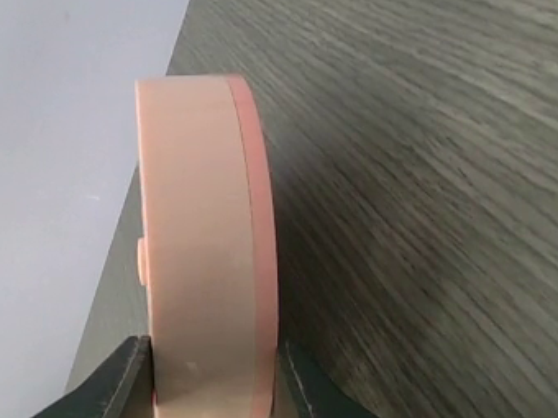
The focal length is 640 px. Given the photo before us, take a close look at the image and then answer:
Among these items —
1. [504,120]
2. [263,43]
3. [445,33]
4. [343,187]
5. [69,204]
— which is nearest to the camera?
[504,120]

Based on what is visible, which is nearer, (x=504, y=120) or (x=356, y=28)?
(x=504, y=120)

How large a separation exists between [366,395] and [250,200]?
53 millimetres

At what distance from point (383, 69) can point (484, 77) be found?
0.123ft

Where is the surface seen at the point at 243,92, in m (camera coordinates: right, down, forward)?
(-0.008, -0.027, 0.153)

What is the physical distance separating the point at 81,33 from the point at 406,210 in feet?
0.961

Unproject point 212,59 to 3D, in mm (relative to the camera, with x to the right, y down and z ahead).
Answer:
(-30, -65, 290)

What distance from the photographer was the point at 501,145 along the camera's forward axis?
12.8cm

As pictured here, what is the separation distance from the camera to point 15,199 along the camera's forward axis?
418mm

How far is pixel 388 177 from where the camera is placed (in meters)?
0.158

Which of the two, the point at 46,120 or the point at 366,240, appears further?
the point at 46,120

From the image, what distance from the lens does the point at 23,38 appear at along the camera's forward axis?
1.226 ft

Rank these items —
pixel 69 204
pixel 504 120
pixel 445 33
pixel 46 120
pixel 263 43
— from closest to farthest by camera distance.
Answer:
pixel 504 120 < pixel 445 33 < pixel 263 43 < pixel 46 120 < pixel 69 204

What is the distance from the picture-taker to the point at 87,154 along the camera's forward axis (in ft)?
1.369

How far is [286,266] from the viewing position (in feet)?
0.631

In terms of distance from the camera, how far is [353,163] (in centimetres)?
17.2

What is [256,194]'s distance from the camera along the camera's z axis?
0.445 ft

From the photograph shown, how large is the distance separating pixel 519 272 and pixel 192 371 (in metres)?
0.067

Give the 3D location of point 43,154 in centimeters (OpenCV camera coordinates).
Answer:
(-15.2, -3.5, 40.9)

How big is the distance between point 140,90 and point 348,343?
78mm

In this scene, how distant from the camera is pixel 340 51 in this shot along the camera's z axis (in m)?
0.191

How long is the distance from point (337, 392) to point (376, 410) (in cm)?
4.4
